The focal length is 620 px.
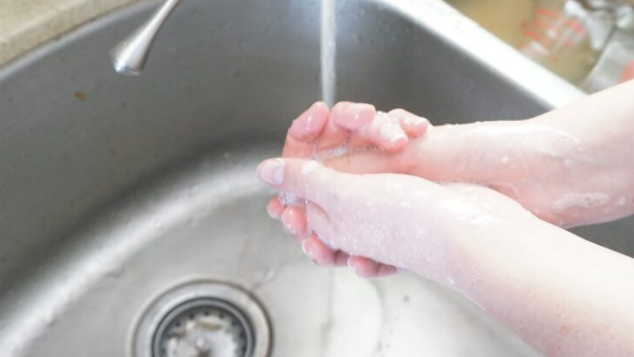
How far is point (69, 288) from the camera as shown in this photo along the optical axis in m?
0.68

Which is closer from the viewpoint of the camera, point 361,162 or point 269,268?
point 361,162

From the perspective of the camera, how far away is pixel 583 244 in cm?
39

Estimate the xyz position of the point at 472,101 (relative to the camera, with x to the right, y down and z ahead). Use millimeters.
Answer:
(154, -76, 604)

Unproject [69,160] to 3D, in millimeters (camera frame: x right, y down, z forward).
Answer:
(-256, -19, 645)

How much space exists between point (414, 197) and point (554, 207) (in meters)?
0.13

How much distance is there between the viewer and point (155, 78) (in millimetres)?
655

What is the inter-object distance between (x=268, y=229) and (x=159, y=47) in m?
0.25

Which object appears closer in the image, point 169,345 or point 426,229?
point 426,229

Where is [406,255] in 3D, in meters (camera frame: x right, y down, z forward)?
(0.07, 0.06, 0.45)

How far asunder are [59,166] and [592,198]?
51cm

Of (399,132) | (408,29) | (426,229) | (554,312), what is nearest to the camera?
(554,312)

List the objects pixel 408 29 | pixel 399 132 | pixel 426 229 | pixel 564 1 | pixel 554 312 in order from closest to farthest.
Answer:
pixel 554 312
pixel 426 229
pixel 399 132
pixel 408 29
pixel 564 1

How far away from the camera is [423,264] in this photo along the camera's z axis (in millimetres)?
439

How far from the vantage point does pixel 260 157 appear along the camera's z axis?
2.55ft

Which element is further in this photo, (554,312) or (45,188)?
(45,188)

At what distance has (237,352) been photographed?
2.13 ft

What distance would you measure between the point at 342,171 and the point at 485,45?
181mm

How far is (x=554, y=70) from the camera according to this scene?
28.3 inches

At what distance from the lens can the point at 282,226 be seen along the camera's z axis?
74 centimetres

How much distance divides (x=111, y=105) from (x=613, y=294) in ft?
1.65

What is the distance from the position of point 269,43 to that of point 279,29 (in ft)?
0.07

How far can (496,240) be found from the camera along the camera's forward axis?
0.40 m
